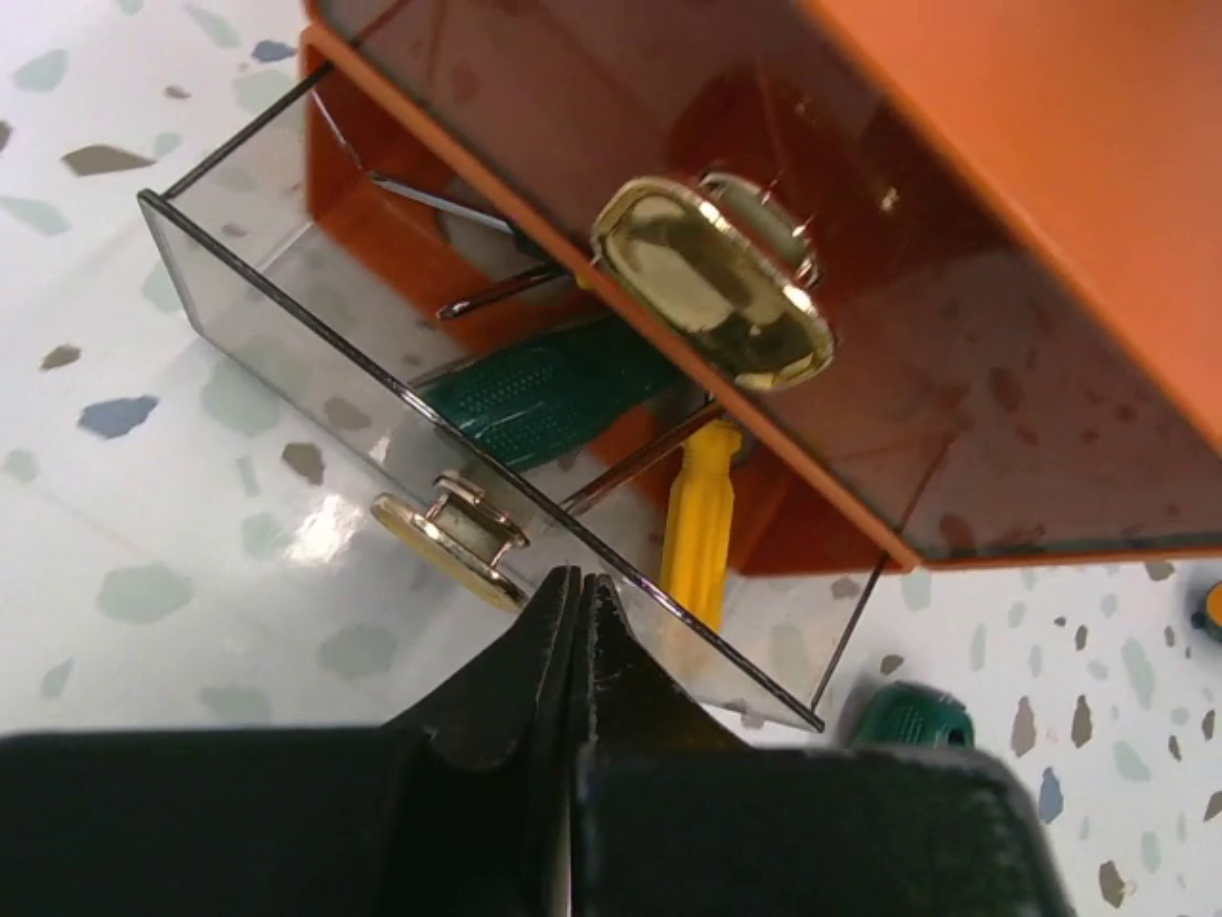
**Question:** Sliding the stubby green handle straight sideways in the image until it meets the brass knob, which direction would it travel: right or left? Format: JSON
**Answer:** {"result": "left"}

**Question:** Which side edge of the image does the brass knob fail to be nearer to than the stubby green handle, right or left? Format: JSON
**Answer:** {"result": "right"}

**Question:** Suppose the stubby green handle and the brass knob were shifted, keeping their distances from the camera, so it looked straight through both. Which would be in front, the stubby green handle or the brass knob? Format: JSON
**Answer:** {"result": "the brass knob"}

